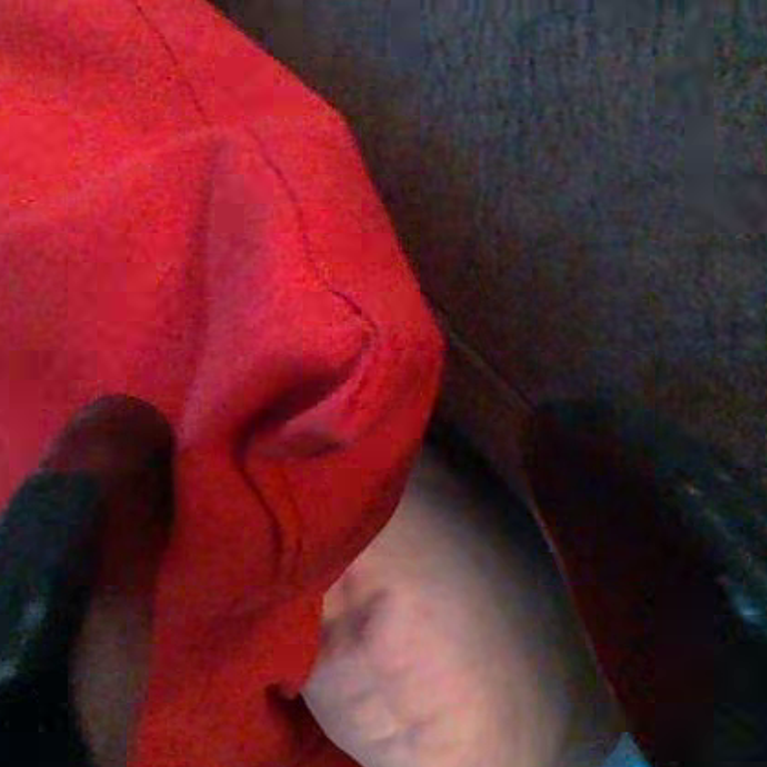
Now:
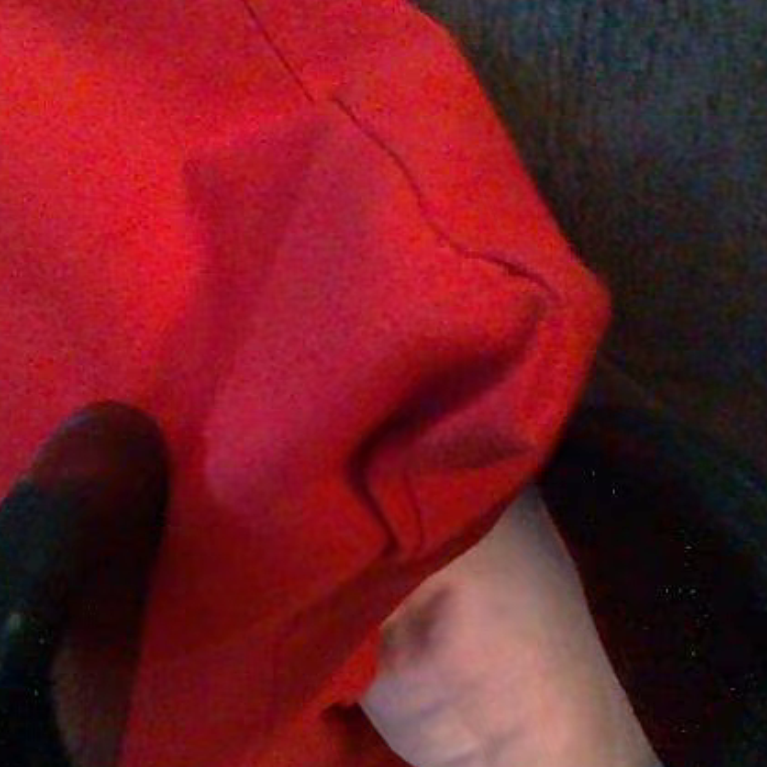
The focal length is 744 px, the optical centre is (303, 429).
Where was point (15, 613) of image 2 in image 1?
on the gripper
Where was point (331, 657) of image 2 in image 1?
[265, 606]
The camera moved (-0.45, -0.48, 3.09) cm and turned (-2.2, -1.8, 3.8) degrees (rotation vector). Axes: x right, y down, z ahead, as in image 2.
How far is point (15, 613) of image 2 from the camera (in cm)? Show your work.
Same point in image 1: it moves with the camera, so can't triangulate
Depth ~ 5.9 cm
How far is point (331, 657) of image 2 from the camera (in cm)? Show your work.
Same point in image 1: (265, 606)
Lens distortion: small
With the camera's turn undone = (265, 606) rotated by (2.2, 1.8, -3.8) degrees = (299, 577)
Shift in y = 577 - 657 = -80 px
Pixels from centre = 577 - 429 = 148 px
Depth = (focal length * move down - pixels from centre * move ahead) / shift = (744 * (-0.48) - 148 * 3.09) / (-80) = (-357.12 - 457.32) / (-80) = -814.44 / (-80) = 10.2 cm
